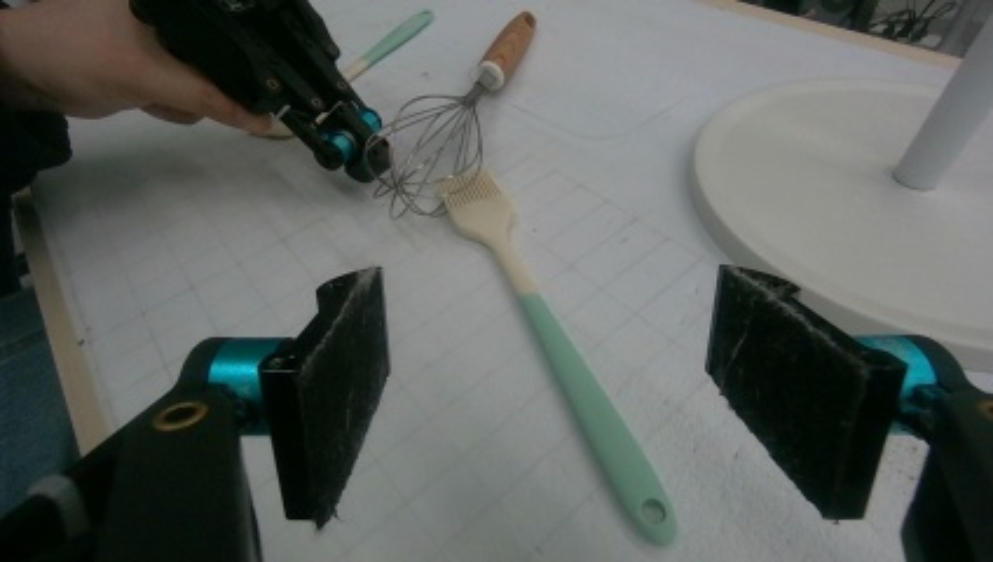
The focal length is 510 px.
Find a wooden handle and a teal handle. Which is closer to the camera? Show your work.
Wooden handle: pixel (504, 52), depth ≈ 35.6 cm
Teal handle: pixel (633, 478), depth ≈ 16.6 cm
Comparison: 16.6 < 35.6
Answer: teal handle
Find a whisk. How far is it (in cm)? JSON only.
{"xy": [432, 134], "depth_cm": 32.6}
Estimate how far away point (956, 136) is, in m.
0.223
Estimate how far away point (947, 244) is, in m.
0.217
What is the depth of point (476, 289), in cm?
23.5
